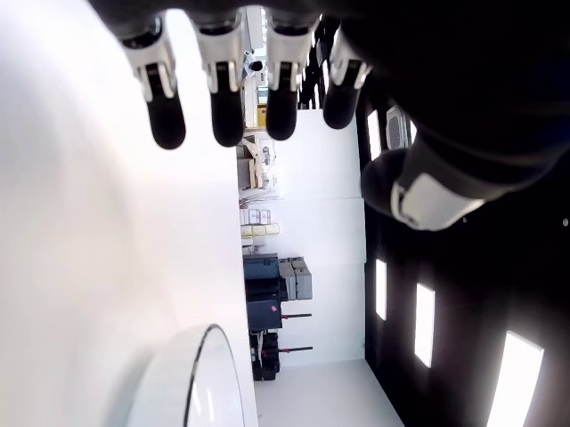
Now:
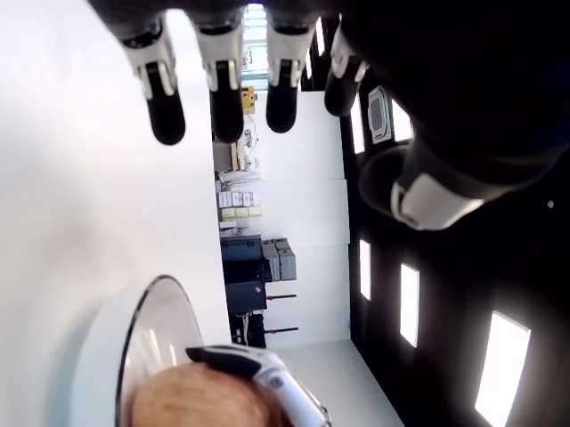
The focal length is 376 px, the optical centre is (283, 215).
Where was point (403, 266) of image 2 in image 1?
[419, 285]
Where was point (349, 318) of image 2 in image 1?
[364, 337]
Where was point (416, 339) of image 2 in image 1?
[430, 360]
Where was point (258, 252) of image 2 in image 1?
[275, 270]
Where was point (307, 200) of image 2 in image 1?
[324, 219]
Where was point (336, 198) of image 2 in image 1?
[353, 218]
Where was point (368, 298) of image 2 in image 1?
[383, 318]
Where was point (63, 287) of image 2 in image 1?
[113, 337]
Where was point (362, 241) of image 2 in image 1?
[378, 261]
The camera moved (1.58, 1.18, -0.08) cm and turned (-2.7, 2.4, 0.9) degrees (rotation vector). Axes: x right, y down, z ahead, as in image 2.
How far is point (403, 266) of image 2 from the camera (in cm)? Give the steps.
Match in image 1: (419, 285)
Lens distortion: too large to triangulate
Depth by eye ≈ 328.9 cm
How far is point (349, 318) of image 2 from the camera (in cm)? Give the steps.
Match in image 1: (364, 337)
Lens distortion: too large to triangulate
Depth by eye ≈ 448.3 cm
